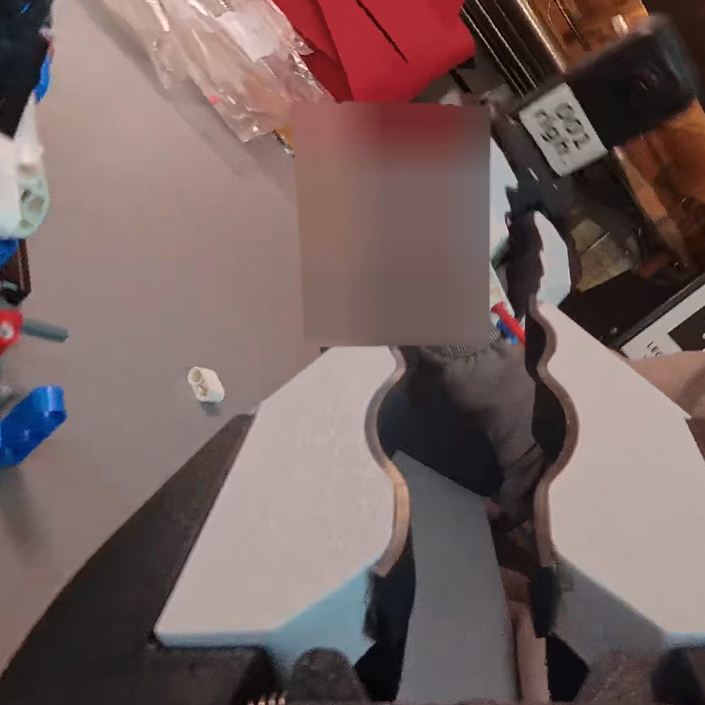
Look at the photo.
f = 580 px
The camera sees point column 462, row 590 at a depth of 301 millimeters.
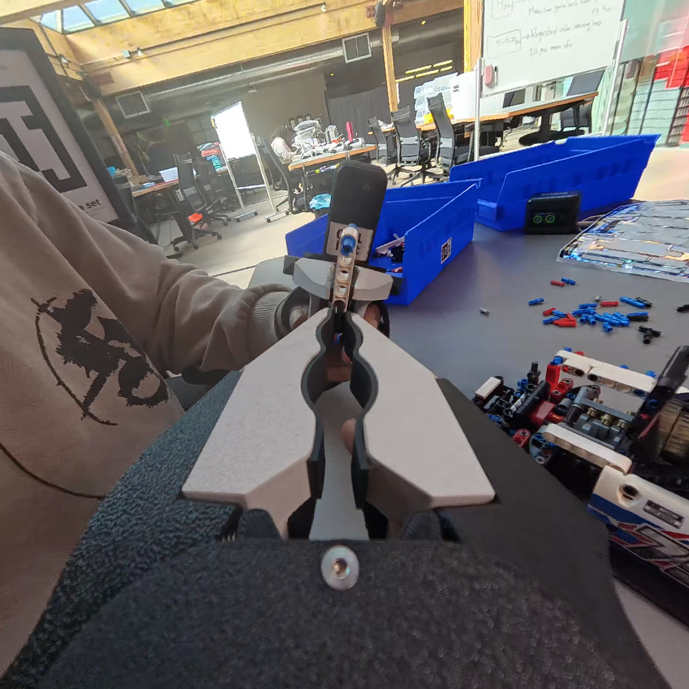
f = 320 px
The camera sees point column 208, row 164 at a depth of 4724 millimeters.
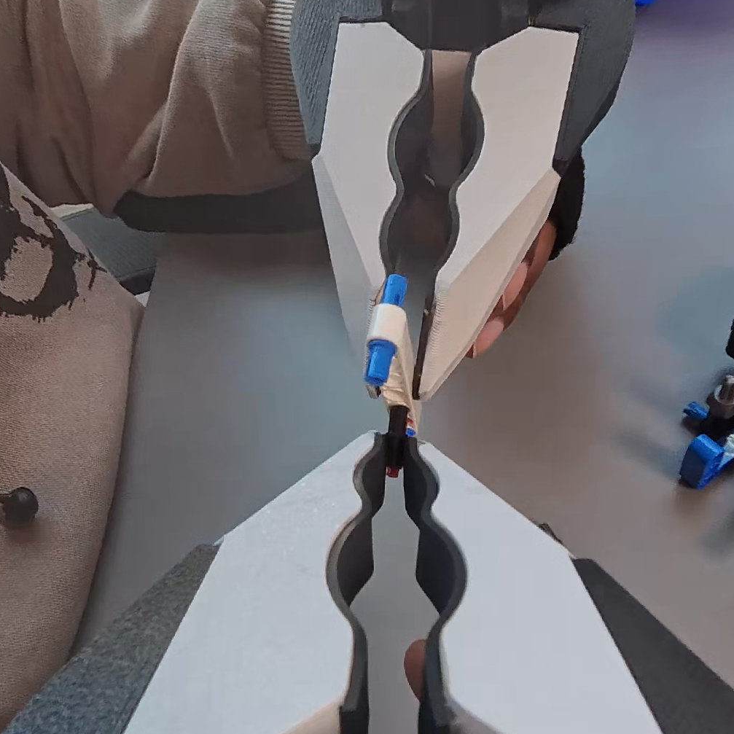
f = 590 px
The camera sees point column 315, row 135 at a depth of 171 millimeters.
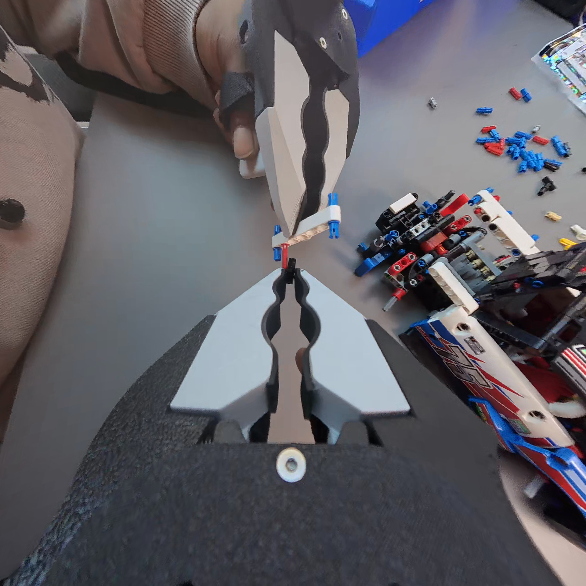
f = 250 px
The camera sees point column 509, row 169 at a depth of 258 millimeters.
